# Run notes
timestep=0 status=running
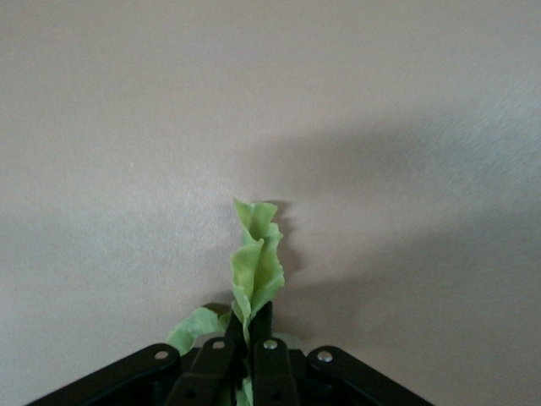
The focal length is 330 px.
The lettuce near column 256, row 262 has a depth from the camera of 149 mm.
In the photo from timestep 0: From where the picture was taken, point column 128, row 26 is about 165 mm away.
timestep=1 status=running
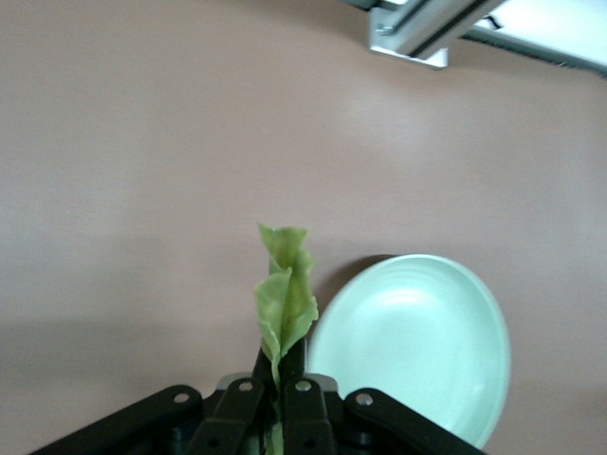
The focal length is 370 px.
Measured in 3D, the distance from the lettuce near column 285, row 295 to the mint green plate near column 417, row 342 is 225 mm.
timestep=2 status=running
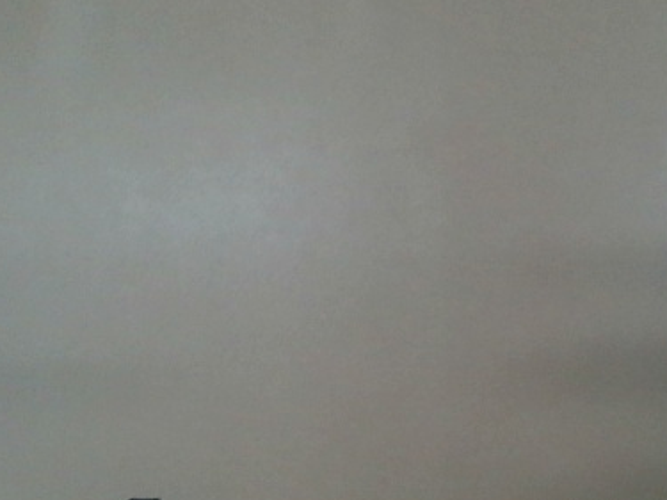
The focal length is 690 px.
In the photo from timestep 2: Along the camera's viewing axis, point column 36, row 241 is 619 mm out.
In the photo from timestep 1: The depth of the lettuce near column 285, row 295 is 140 mm.
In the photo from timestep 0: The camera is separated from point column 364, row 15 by 153 mm.
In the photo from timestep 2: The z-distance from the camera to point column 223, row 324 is 593 mm.
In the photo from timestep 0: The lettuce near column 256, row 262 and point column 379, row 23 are 125 mm apart.
